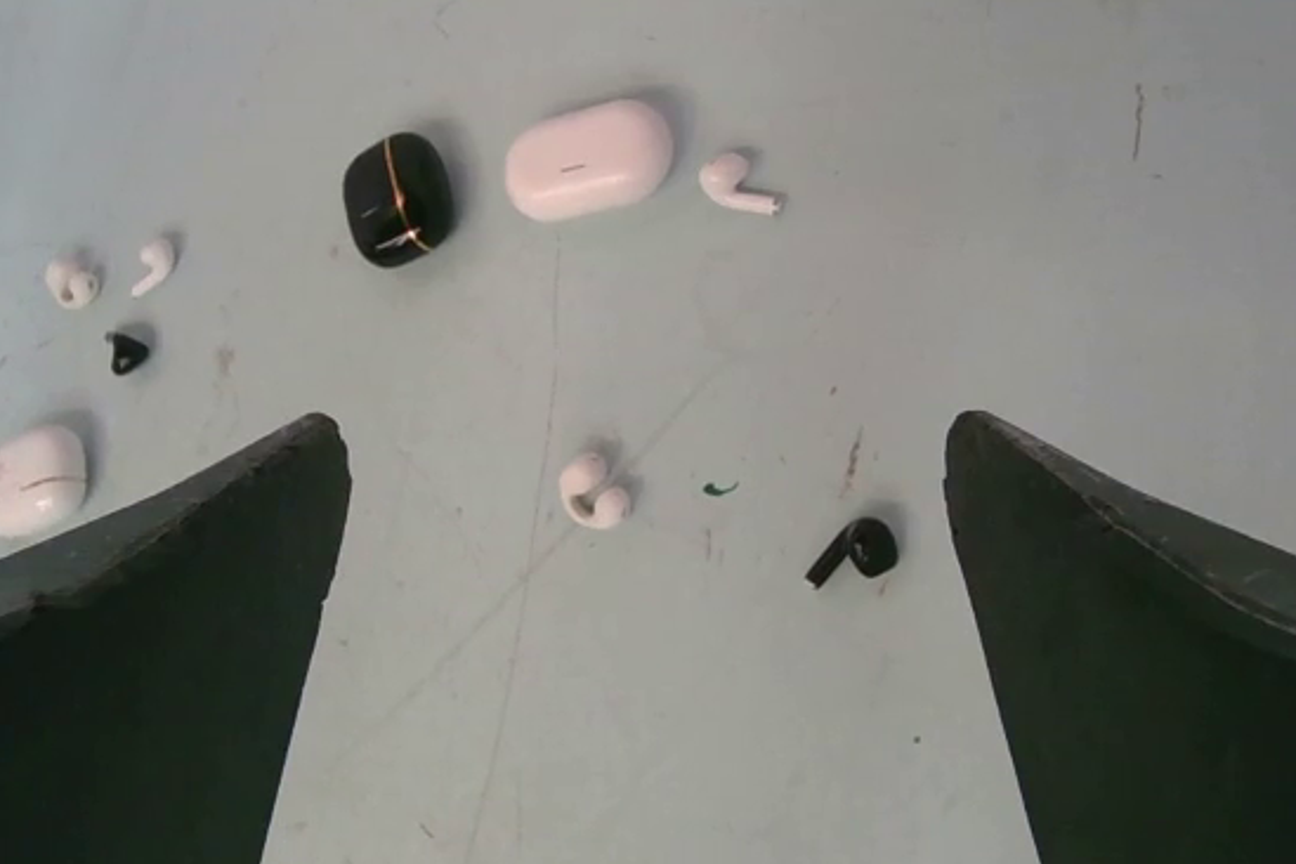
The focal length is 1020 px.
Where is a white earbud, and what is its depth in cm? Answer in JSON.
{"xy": [723, 173], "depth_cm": 36.2}
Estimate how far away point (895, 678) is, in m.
0.307
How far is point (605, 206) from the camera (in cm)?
37.6
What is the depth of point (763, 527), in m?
0.334
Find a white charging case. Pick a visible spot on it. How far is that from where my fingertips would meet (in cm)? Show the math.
Where the fingertips would meet: pixel (640, 433), depth: about 14.9 cm
White charging case: pixel (591, 156), depth: about 36.9 cm
Forward = object depth - fingertip depth = 36.9 - 14.9 = 22.0 cm
Right of the fingertips: about -1.9 cm
Down from the fingertips: about -7.3 cm
Distance = sqrt(forward^2 + right^2 + down^2) = sqrt(22.0^2 + (-1.9)^2 + (-7.3)^2) = 23.3 cm
